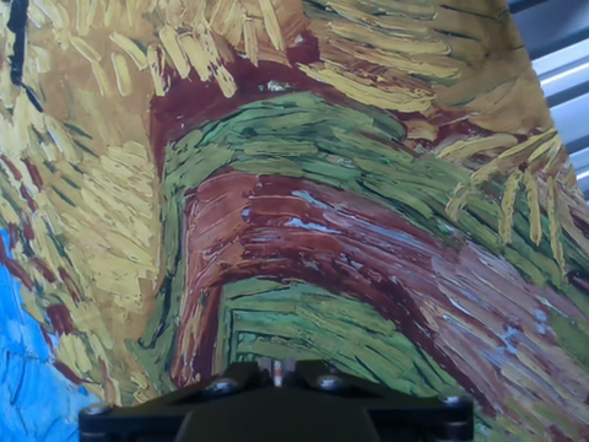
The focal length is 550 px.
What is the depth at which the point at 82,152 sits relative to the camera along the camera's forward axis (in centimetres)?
41.4

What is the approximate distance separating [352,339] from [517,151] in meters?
0.192

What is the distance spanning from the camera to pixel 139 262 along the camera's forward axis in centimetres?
41.6

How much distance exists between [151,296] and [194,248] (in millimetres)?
48

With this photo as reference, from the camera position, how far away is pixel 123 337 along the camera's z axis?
41.5cm

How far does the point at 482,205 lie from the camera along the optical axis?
0.428m

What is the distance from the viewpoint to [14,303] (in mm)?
412

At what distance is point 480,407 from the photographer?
1.404 feet

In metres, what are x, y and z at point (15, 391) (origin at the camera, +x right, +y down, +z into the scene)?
(-0.207, 0.126, 0.412)

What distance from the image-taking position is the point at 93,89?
0.414 meters

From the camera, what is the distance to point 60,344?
0.413 m

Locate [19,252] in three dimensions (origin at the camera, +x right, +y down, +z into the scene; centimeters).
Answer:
(-20.5, 2.3, 41.2)

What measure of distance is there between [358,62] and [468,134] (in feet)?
0.330

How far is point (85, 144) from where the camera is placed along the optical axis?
414 mm

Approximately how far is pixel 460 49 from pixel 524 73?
0.053 metres

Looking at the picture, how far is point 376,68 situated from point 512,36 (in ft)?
0.356

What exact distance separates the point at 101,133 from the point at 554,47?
35.3 cm

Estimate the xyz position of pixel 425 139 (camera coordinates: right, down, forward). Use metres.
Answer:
(0.100, -0.063, 0.427)
